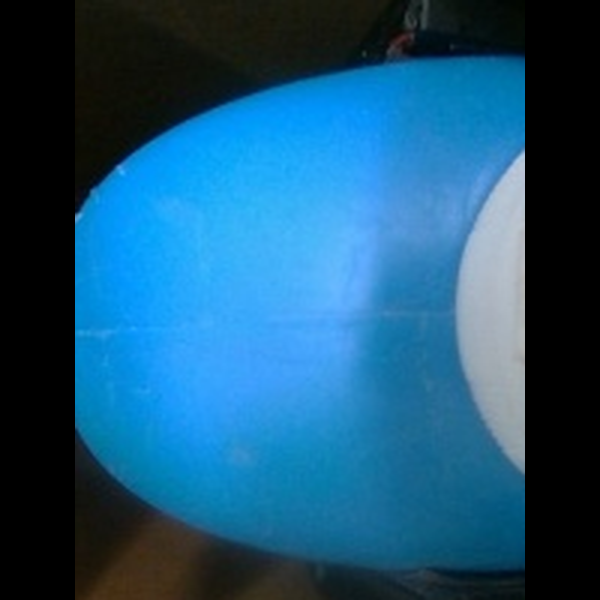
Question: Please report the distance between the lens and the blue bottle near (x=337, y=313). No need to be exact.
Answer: 0.07 metres.

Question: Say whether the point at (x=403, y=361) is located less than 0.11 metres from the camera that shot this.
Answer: Yes.

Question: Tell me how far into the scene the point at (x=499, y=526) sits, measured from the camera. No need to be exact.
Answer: 0.07 metres.

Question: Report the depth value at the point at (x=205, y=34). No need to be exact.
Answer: 0.11 metres.

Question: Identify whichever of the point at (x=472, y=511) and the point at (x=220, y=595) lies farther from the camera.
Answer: The point at (x=220, y=595).

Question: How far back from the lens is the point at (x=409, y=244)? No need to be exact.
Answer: 0.07 metres.

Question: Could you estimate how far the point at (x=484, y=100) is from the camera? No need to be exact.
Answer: 0.07 metres.

